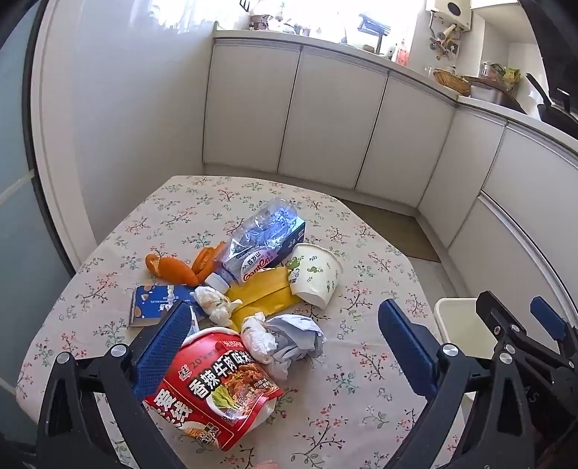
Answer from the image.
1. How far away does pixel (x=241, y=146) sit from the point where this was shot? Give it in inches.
41.1 in.
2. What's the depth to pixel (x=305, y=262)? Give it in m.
0.323 m.
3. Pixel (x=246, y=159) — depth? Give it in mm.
1085 mm.
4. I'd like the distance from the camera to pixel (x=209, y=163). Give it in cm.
110.8 cm.
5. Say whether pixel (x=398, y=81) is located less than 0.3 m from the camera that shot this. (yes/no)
No.
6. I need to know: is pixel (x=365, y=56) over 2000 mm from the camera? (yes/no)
No.
